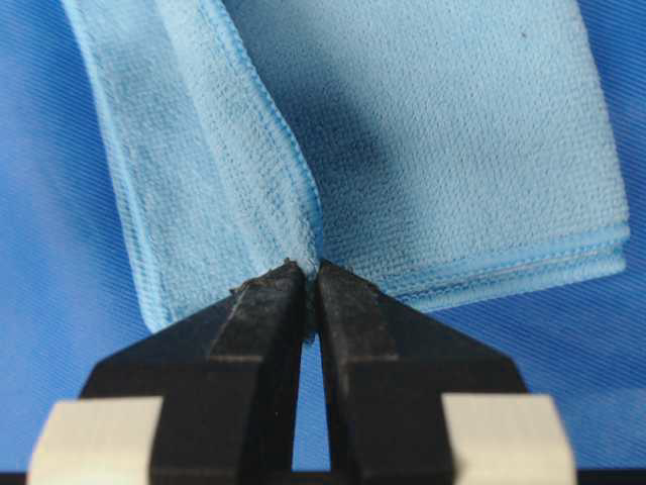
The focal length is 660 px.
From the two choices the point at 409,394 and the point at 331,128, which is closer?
the point at 409,394

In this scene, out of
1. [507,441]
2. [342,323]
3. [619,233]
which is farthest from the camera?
[619,233]

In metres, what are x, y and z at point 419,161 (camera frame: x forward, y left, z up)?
(0.180, -0.028, 0.025)

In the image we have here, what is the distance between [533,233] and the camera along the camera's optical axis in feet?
0.586

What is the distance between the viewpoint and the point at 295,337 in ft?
0.415

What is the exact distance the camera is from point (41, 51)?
202mm

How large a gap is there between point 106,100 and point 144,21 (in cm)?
2.5

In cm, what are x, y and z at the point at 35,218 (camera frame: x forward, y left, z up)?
(20.9, 9.0, 1.1)

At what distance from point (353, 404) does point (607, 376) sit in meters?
0.151

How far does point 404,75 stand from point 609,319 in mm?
98

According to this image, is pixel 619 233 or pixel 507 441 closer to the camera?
pixel 507 441

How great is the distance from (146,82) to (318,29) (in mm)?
51

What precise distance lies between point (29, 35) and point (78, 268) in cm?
7.3

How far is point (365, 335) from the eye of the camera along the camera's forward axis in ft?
0.324

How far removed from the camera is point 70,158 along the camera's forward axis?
205 millimetres

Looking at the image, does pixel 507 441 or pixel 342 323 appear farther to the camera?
pixel 342 323

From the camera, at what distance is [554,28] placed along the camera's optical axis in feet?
0.586

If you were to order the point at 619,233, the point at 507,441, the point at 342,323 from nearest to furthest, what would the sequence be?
the point at 507,441 → the point at 342,323 → the point at 619,233

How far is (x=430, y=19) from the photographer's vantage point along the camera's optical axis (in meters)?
0.181

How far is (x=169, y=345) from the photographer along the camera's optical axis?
0.298ft

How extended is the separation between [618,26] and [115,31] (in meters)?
0.148

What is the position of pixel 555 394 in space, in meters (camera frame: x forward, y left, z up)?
(0.205, -0.074, -0.045)

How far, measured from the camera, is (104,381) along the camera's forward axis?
0.265 feet
